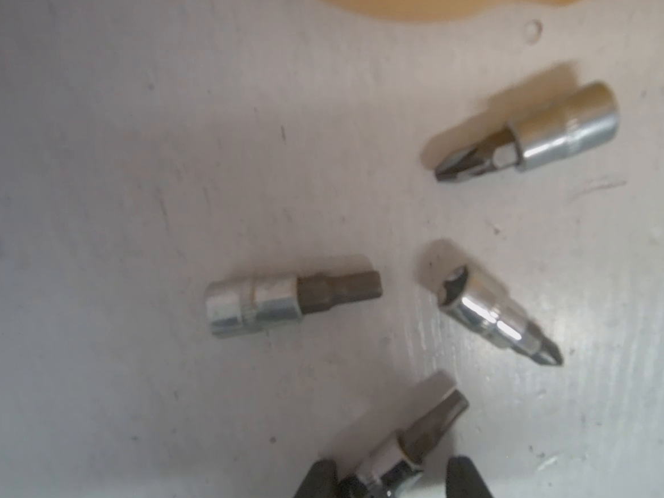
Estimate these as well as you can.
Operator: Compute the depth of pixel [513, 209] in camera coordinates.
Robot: 7.8 cm
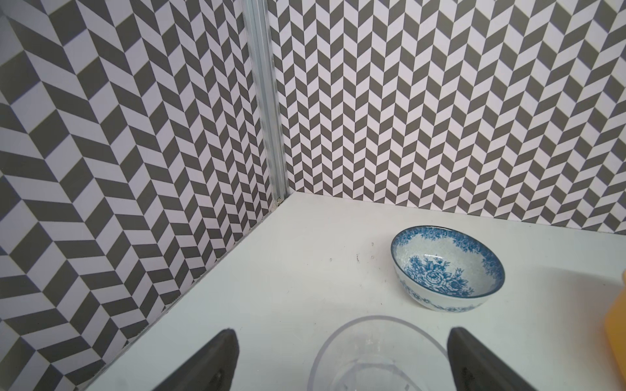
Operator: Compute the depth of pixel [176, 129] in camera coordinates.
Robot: 31.3 cm
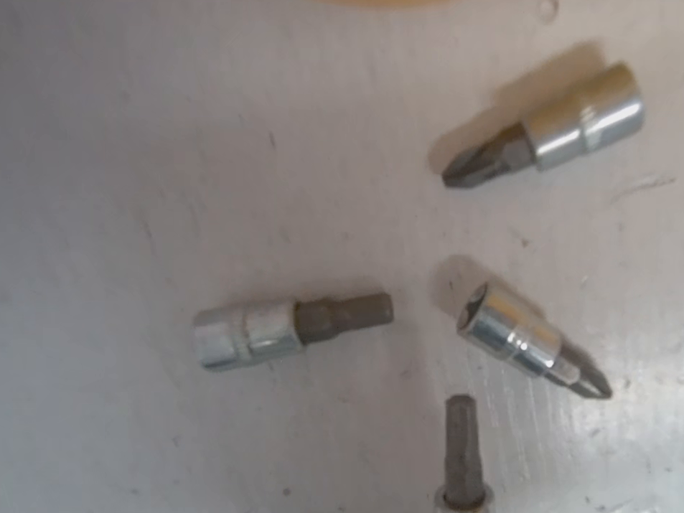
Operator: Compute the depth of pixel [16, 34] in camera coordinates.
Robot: 8.9 cm
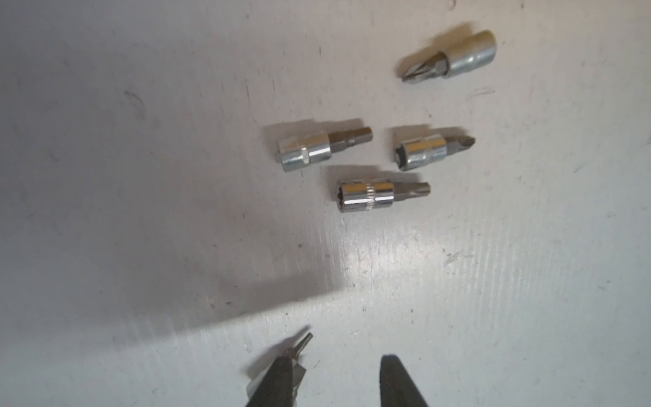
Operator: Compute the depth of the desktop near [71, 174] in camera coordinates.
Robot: 8.6 cm
